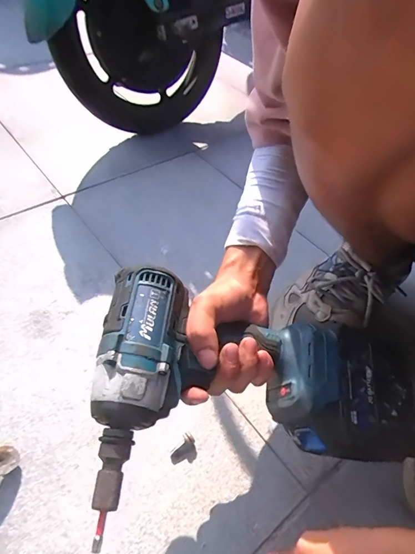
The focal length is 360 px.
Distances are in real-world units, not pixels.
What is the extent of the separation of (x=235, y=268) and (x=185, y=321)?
0.081 metres

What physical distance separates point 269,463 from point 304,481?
40mm

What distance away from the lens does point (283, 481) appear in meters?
0.394

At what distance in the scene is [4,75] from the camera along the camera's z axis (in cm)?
94.8

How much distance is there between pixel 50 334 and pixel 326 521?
393 mm

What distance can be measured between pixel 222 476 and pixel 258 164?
0.342 meters

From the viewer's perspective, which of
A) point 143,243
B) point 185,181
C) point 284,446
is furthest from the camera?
point 185,181

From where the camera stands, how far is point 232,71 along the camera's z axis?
1153mm

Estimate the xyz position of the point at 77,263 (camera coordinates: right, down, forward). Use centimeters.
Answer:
(-20.7, -2.2, 57.9)

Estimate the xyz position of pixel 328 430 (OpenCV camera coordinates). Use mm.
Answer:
(99, 125, 296)

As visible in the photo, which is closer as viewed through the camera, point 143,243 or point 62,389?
point 62,389

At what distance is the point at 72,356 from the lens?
18.43 inches

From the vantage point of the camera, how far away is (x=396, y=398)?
330mm

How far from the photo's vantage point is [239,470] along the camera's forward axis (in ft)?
1.304

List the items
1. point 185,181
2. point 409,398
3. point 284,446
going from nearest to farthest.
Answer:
point 409,398, point 284,446, point 185,181

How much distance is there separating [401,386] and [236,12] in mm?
728

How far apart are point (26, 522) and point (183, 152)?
698mm

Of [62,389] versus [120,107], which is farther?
[120,107]

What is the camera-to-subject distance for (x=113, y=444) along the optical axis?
0.827 ft

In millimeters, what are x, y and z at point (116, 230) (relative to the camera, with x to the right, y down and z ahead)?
(-169, -87, 673)

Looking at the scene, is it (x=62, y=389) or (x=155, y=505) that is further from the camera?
(x=62, y=389)

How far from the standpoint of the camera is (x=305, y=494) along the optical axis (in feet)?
1.267

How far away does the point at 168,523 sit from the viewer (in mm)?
362
